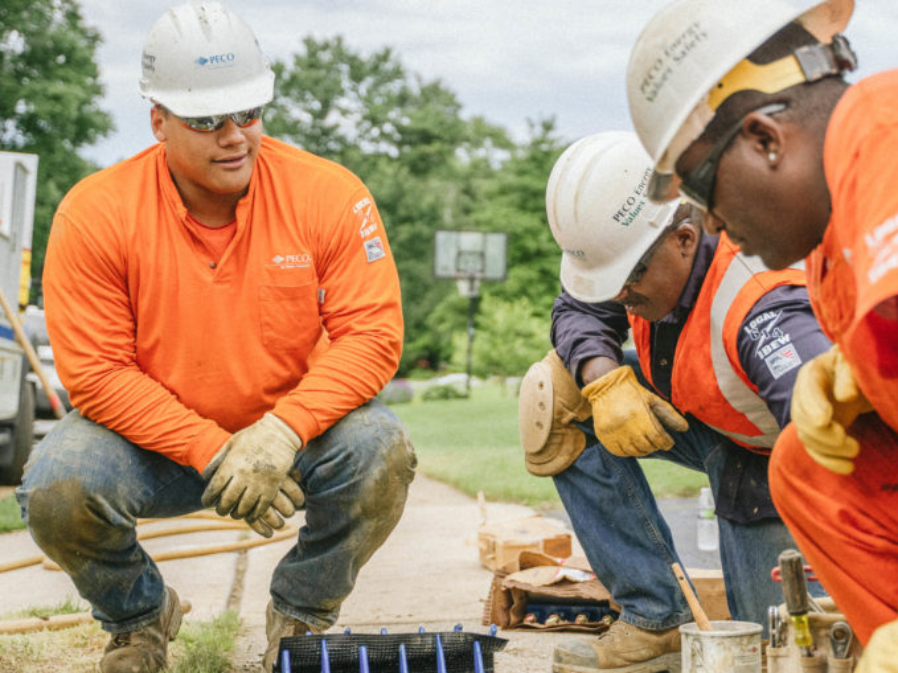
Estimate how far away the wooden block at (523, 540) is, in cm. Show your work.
Opposite edges: (478, 549), (572, 536)
Real span ~ 38.8 cm
Apparent span = sqrt((572 - 478)**2 + (549 - 536)**2) = 95 px
Focal length ~ 1160 px
Distance from the camera = focal length * real span / apparent span = 1160 * 38.8 / 95 = 473.8 cm
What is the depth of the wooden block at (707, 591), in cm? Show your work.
Opposite edges: (703, 568), (719, 620)
Real span ~ 17.1 cm
Apparent span = sqrt((719 - 703)**2 + (620 - 568)**2) = 54 px
Distance from the camera = focal length * real span / apparent span = 1160 * 17.1 / 54 = 367.3 cm
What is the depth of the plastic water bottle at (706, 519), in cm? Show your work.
Opposite edges: (705, 486), (708, 552)
Real span ~ 31.3 cm
Apparent span = sqrt((708 - 705)**2 + (552 - 486)**2) = 66 px
Distance from the camera = focal length * real span / apparent span = 1160 * 31.3 / 66 = 550.1 cm
